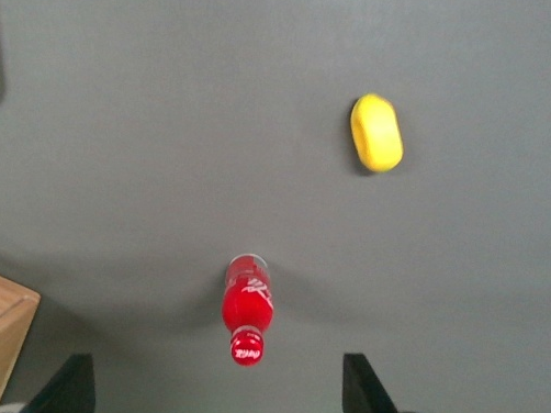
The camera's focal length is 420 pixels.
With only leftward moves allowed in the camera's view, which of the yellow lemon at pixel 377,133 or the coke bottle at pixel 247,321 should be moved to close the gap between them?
the yellow lemon
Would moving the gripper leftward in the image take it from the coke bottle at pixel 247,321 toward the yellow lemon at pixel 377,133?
no
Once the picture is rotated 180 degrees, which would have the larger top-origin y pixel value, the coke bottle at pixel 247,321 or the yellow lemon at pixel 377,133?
the yellow lemon
